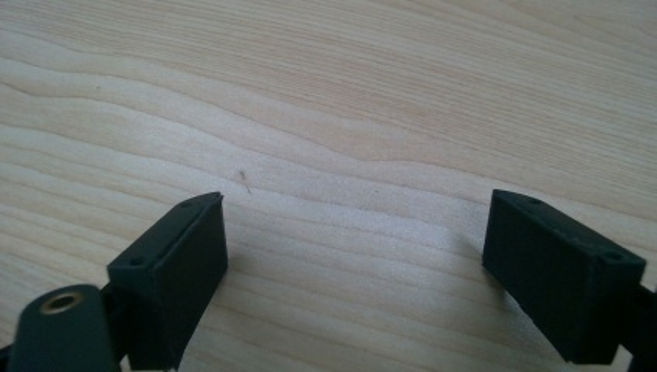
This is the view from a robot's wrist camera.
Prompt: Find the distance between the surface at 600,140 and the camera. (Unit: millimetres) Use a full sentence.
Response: Relative to the camera, the surface at 600,140 sits at a depth of 149 millimetres.

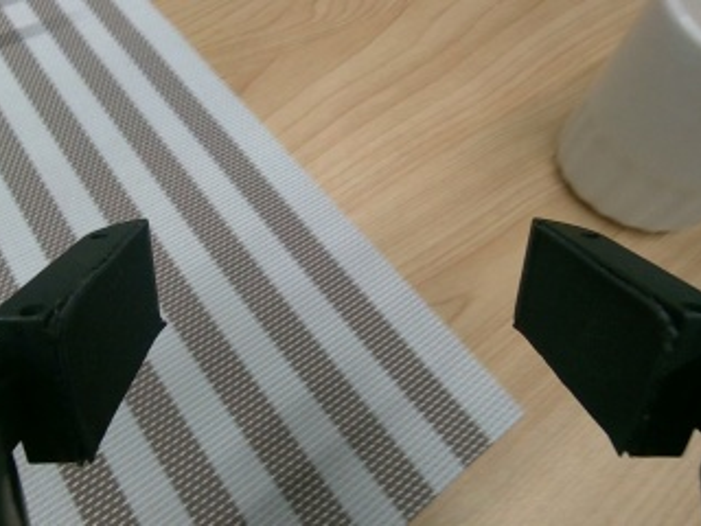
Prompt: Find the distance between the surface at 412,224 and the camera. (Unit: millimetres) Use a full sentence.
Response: Relative to the camera, the surface at 412,224 sits at a depth of 176 millimetres.

